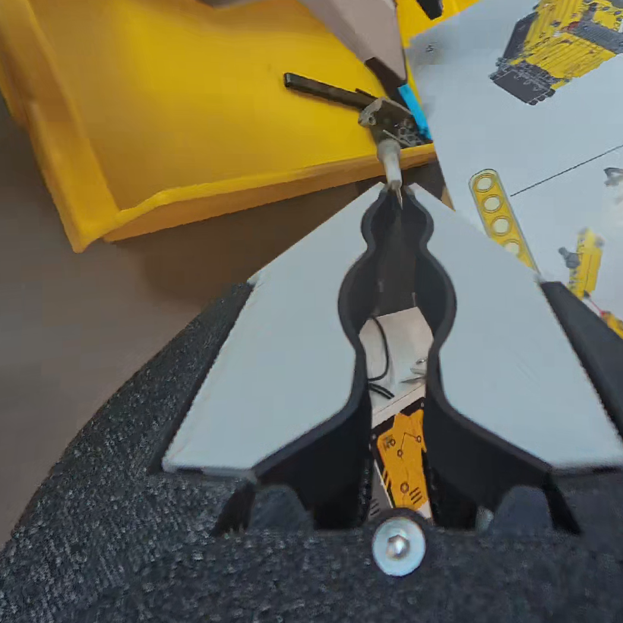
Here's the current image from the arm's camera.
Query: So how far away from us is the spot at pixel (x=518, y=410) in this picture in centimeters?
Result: It's roughly 6.9 cm from the lens.
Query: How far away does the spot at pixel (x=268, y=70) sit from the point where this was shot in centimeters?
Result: I'd say 32.3 cm.
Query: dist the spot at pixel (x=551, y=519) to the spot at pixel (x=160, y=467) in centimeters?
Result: It's about 5.1 cm.
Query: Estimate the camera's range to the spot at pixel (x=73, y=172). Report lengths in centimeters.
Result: Approximately 21.3 cm.
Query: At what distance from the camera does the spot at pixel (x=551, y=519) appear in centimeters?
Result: 5.9 cm or so.
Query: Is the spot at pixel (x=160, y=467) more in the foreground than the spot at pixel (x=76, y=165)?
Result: yep
